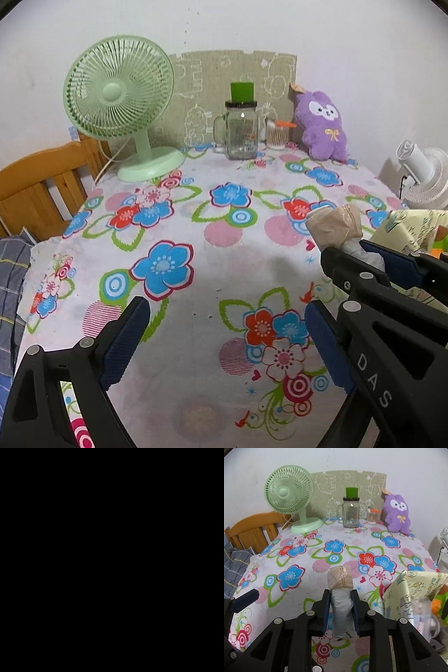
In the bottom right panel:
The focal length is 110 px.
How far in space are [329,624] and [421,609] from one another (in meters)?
0.171

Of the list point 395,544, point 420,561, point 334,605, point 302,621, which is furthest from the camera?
point 395,544

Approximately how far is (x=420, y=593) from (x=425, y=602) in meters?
0.024

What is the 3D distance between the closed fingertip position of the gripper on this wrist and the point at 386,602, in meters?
0.105

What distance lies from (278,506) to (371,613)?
18.13 inches

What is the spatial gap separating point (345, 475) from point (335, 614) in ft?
1.929

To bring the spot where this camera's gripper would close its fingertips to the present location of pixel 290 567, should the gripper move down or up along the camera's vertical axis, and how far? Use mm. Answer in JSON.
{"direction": "up", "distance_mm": 23}

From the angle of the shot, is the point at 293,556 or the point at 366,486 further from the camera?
the point at 366,486

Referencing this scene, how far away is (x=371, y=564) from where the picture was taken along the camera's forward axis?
0.938ft

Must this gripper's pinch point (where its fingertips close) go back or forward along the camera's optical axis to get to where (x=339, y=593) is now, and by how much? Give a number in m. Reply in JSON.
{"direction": "back", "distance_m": 0.020}

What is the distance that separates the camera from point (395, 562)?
28.7cm

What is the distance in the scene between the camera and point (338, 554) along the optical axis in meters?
0.332

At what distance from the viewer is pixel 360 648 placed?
0.135m

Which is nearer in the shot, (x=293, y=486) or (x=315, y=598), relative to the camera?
(x=315, y=598)

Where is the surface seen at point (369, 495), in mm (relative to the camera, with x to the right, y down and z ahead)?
(172, -346, 472)

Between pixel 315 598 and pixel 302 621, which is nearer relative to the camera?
pixel 302 621

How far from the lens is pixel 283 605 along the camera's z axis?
209 mm

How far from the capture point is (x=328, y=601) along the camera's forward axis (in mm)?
102

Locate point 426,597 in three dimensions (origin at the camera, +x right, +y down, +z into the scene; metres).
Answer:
(0.192, 0.078, 0.154)

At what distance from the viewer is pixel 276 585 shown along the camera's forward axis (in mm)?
253

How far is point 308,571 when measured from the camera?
285 mm

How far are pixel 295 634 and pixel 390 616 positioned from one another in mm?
147

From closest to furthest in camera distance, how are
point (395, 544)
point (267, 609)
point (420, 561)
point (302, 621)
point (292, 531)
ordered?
1. point (302, 621)
2. point (267, 609)
3. point (420, 561)
4. point (395, 544)
5. point (292, 531)

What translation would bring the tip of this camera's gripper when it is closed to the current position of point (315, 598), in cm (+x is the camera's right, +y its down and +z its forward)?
(-5.3, 4.0, 9.6)

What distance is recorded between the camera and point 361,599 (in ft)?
0.691

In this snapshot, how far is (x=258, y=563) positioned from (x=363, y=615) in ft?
1.369

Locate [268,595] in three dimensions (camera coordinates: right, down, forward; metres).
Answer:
(-0.182, 0.092, 0.228)
